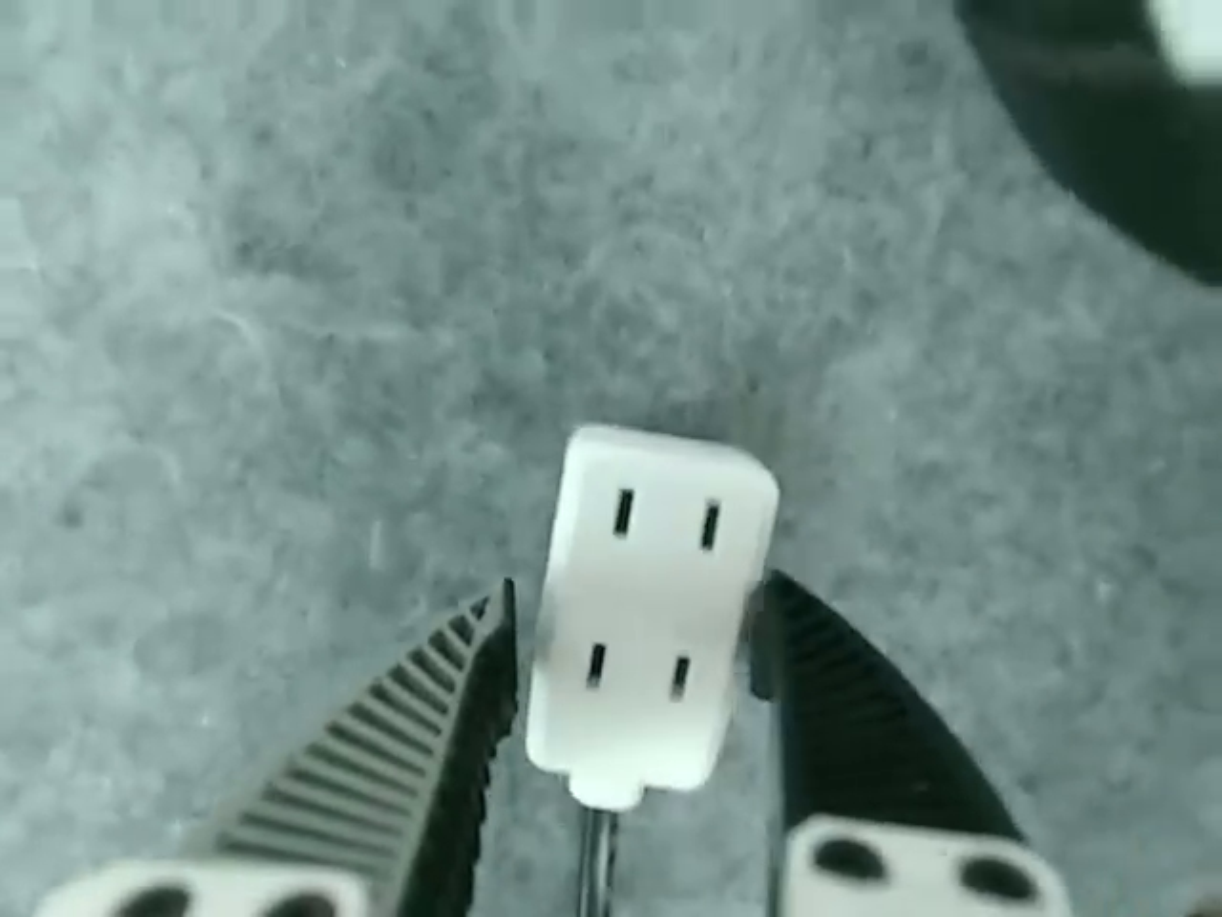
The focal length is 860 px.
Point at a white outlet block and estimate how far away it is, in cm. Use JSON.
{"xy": [650, 572], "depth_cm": 11.2}
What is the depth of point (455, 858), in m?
0.090
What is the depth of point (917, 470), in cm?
13.8
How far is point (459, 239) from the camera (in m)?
0.130
